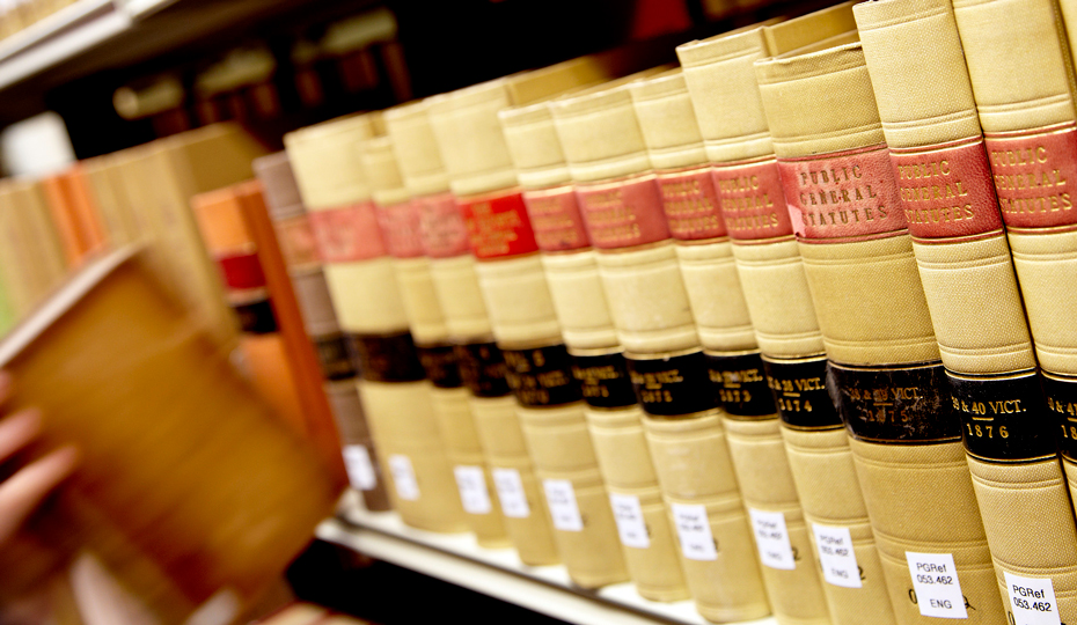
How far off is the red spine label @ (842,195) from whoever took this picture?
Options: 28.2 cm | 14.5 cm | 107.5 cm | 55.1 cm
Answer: 55.1 cm
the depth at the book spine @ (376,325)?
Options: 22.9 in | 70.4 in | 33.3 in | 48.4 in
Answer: 33.3 in
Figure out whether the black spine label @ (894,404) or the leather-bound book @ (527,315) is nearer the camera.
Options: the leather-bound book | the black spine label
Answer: the black spine label
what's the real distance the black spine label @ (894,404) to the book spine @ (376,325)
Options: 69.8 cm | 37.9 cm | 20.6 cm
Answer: 37.9 cm
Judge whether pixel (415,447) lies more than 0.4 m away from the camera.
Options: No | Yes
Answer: Yes
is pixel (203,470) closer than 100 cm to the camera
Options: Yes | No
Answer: Yes
